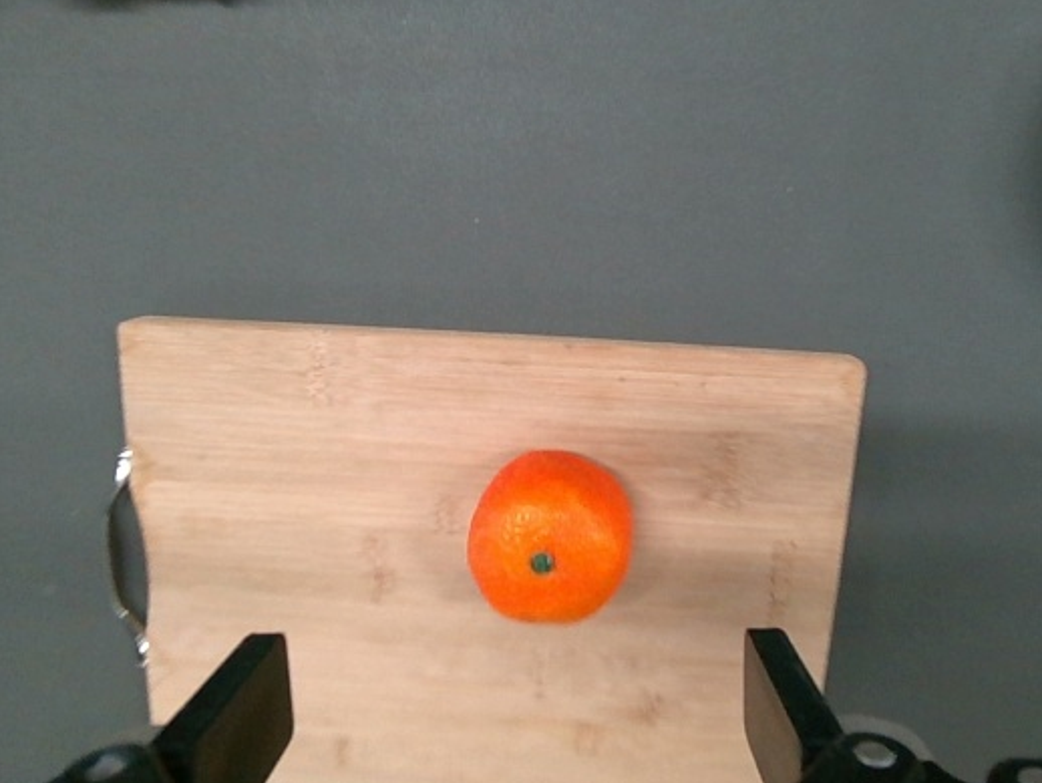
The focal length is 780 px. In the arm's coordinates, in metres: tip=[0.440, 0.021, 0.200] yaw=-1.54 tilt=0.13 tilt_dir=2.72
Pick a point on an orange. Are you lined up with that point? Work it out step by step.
Orange: at (552, 524)
Where the gripper would land: (569, 440)
Offset right in the picture ≈ -0.004 m
Offset up in the picture ≈ -0.019 m
Picture right, in the arm's axes = (cos(yaw), sin(yaw)) = (cos(-1.54), sin(-1.54)) = (0.031, -1.000)
Picture up, in the arm's axes = (-sin(yaw), cos(yaw)) = (1.000, 0.031)
Move = offset right · picture right + offset up · picture up = -0.004 · (0.031, -1.000) + (-0.019) · (1.000, 0.031) = (-0.019, 0.003) m
Target = tip + move = (0.440, 0.021) + (-0.019, 0.003) = (0.421, 0.024) m
Length of the move = √((-0.019)² + 0.003²) = 0.019 m
Lined up (within 0.02 m)? 0.019 < 0.02, so yes
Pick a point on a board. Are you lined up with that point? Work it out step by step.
Board: at (314, 463)
Where the gripper would land: (569, 440)
Offset right in the picture ≈ -0.117 m
Offset up in the picture ≈ -0.011 m
Picture right, in the arm's axes = (cos(yaw), sin(yaw)) = (cos(-1.54), sin(-1.54)) = (0.031, -1.000)
Picture up, in the arm's axes = (-sin(yaw), cos(yaw)) = (1.000, 0.031)
Move = offset right · picture right + offset up · picture up = -0.117 · (0.031, -1.000) + (-0.011) · (1.000, 0.031) = (-0.015, 0.117) m
Target = tip + move = (0.440, 0.021) + (-0.015, 0.117) = (0.425, 0.138) m
Length of the move = √((-0.015)² + 0.117²) = 0.118 m
Lined up (within 0.02 m)? 0.118 ≥ 0.02, so no
